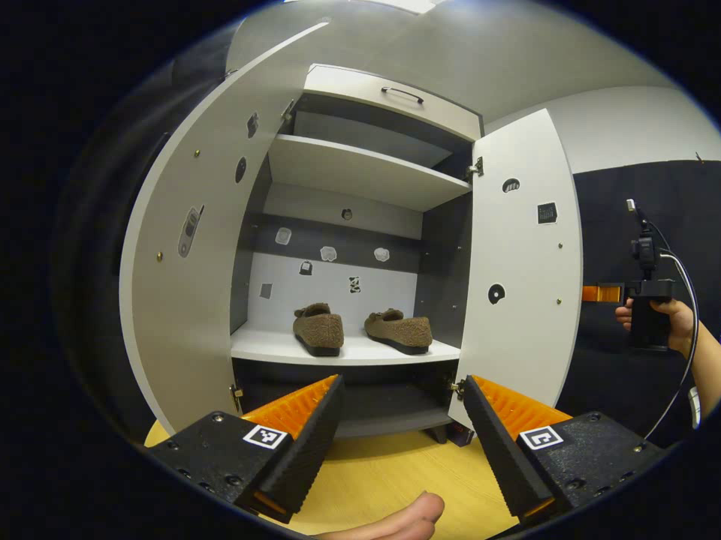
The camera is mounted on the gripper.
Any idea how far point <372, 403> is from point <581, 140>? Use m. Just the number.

1.908

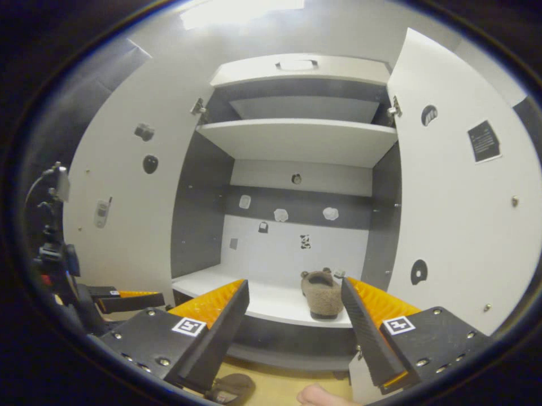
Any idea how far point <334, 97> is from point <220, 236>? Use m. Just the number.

0.642

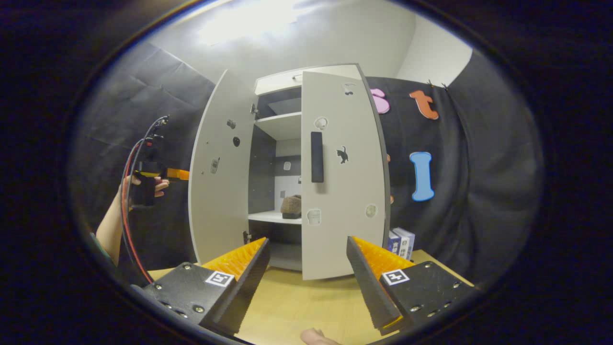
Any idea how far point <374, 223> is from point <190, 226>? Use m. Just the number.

0.518

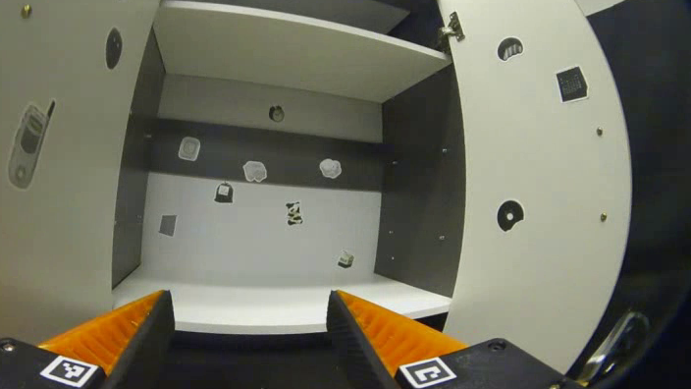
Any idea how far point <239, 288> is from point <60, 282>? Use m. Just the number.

0.353

